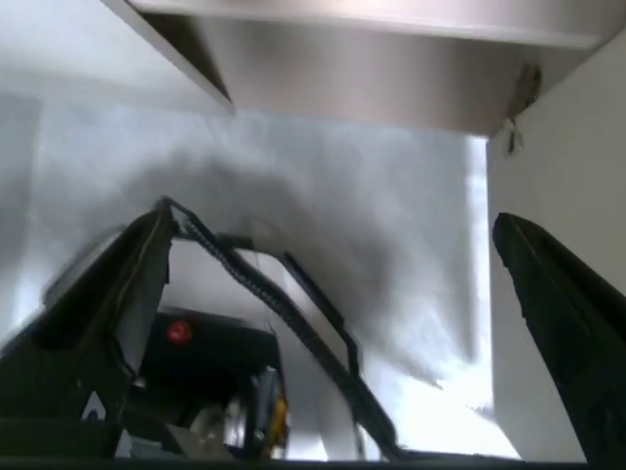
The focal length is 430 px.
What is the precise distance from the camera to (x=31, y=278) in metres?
0.824

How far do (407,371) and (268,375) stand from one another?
0.321m

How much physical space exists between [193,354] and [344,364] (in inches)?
7.75

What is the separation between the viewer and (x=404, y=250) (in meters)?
0.742

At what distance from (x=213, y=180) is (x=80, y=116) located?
30.1cm

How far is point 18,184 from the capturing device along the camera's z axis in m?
0.798

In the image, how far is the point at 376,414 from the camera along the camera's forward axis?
0.554 meters

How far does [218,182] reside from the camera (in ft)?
2.569

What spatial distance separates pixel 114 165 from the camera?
2.646 ft

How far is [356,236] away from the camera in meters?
0.752

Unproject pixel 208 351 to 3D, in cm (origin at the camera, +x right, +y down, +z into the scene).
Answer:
(-13.6, 15.0, 54.1)

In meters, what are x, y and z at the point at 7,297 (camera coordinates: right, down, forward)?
(-0.601, 0.122, 0.809)

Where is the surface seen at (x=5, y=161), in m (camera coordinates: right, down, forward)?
(-0.568, -0.136, 0.761)

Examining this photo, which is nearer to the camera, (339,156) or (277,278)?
(277,278)

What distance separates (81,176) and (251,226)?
1.162 ft

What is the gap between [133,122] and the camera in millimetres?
800

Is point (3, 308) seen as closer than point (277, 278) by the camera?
No

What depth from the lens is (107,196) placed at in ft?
2.654

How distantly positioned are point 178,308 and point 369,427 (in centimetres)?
29.4

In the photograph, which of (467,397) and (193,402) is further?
(467,397)

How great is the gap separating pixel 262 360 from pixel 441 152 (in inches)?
17.90
